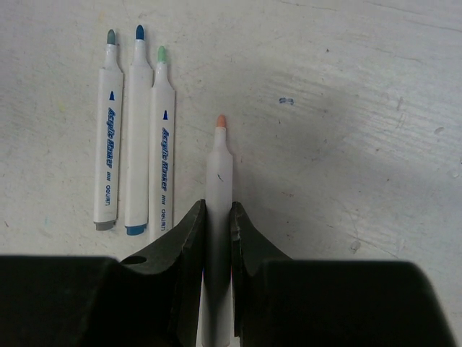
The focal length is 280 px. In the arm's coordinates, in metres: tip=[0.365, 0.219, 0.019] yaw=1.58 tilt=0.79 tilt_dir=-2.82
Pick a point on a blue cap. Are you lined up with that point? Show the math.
Blue cap: at (132, 230)
Where the gripper would land if lowered vertically: (221, 207)
Error right in the image ≈ -0.050 m
Error up in the image ≈ -0.016 m
Image right, in the arm's axes = (cos(yaw), sin(yaw)) = (cos(1.58), sin(1.58)) = (-0.009, 1.000)
Image up, in the arm's axes = (-sin(yaw), cos(yaw)) = (-1.000, -0.009)
Move = error right × image right + error up × image up = -0.050 × (-0.009, 1.000) + (-0.016) × (-1.000, -0.009) = (0.016, -0.050) m
New position = tip + move = (0.365, 0.219) + (0.016, -0.050) = (0.381, 0.169) m
Distance to move = √(0.016² + (-0.050)²) = 0.052 m
Lined up (within 0.02 m)? 0.052 ≥ 0.02, so no
